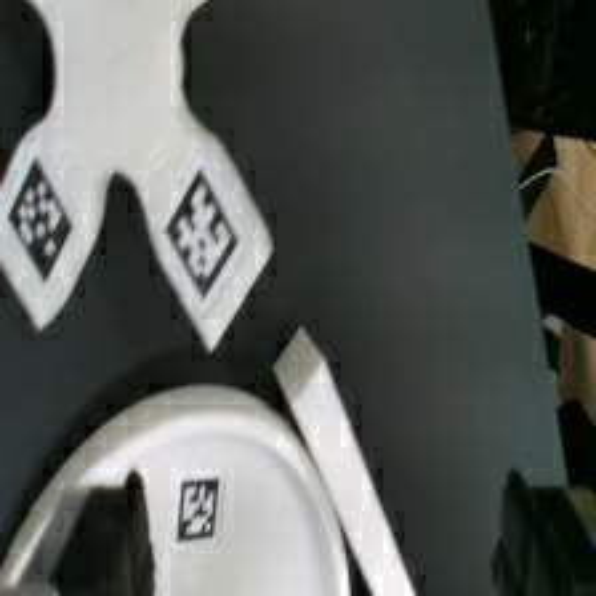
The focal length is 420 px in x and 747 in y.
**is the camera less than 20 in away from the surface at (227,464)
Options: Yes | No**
Yes

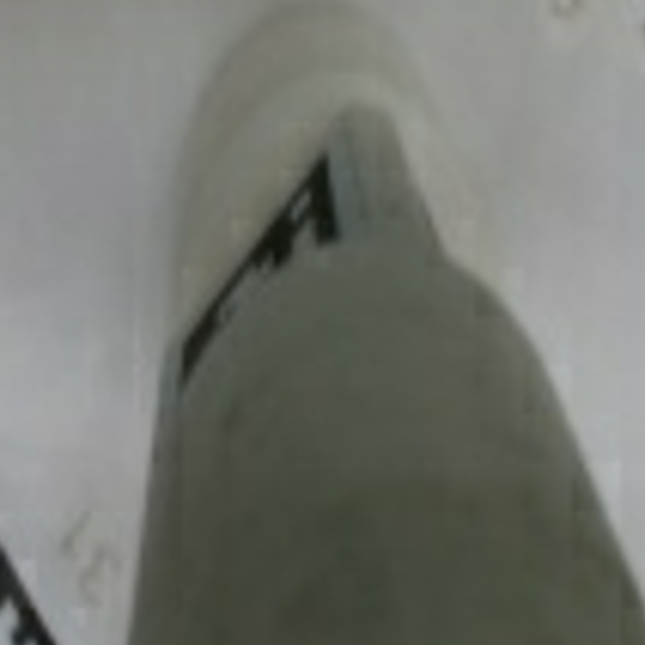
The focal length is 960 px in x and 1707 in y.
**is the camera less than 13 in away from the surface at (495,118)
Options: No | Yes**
Yes

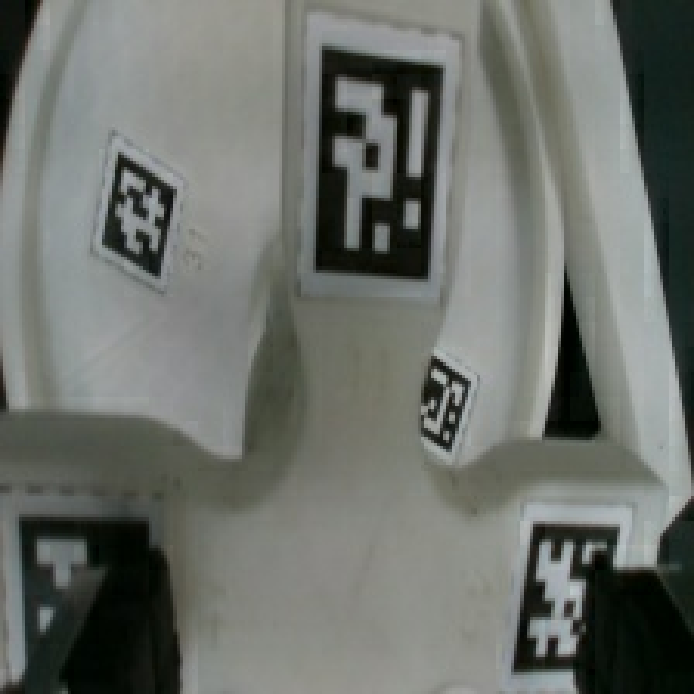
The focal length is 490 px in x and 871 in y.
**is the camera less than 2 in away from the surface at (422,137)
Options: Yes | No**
No

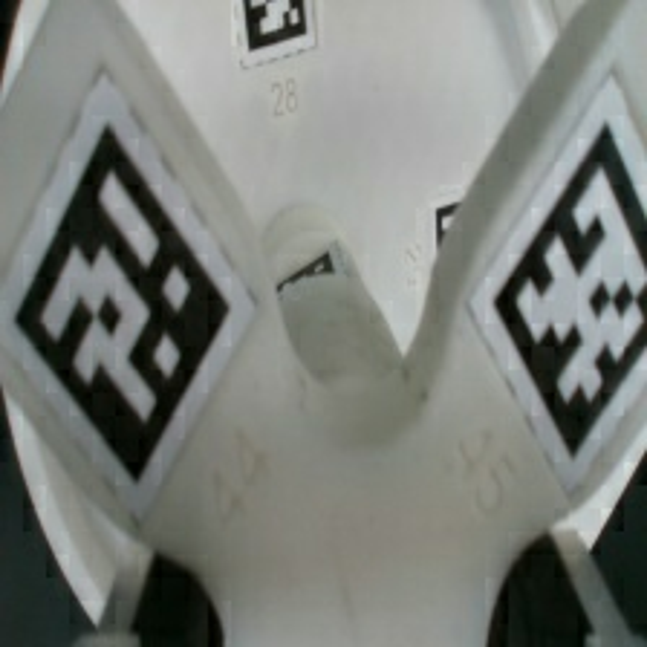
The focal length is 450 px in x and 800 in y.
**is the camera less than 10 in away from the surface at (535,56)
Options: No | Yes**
Yes

